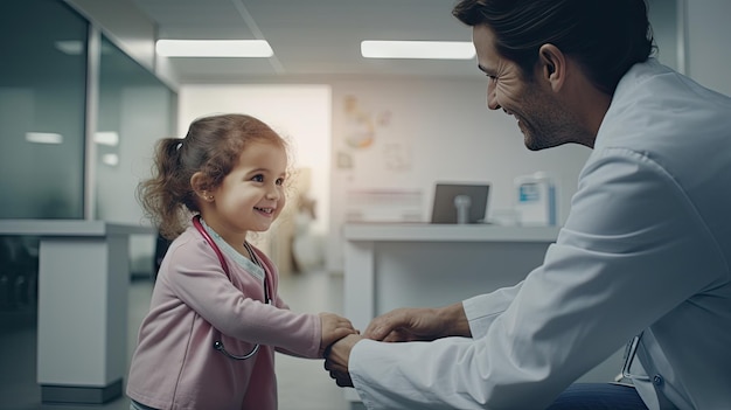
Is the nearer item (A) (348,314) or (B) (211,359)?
(B) (211,359)

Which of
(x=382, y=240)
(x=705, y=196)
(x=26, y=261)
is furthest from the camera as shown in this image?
(x=26, y=261)

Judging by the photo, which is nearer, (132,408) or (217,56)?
(132,408)

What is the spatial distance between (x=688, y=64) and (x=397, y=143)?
4.46 m

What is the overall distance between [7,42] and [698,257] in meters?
3.64

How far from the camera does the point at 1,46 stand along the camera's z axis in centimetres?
333

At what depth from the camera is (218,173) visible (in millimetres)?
1258

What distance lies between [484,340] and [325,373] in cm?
230

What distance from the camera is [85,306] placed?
2.55 m

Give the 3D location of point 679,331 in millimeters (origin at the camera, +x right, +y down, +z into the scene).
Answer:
(394, 158, 794)

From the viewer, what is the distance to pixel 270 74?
7031mm

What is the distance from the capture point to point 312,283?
285 inches

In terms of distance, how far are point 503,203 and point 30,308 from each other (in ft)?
16.2

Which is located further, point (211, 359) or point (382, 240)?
point (382, 240)

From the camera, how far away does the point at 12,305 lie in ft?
10.6

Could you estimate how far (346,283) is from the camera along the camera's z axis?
2529mm

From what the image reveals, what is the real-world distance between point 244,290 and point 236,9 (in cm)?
401

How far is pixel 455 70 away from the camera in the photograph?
6.82 m

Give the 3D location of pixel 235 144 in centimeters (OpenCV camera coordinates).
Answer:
(-26, -12, 126)

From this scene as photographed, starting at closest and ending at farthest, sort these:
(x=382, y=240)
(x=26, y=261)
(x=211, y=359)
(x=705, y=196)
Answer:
(x=705, y=196) < (x=211, y=359) < (x=382, y=240) < (x=26, y=261)

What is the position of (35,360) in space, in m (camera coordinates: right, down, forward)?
(-1.55, 0.73, 2.97)

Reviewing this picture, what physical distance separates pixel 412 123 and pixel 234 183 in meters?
5.91

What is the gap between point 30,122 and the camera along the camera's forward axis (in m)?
3.60
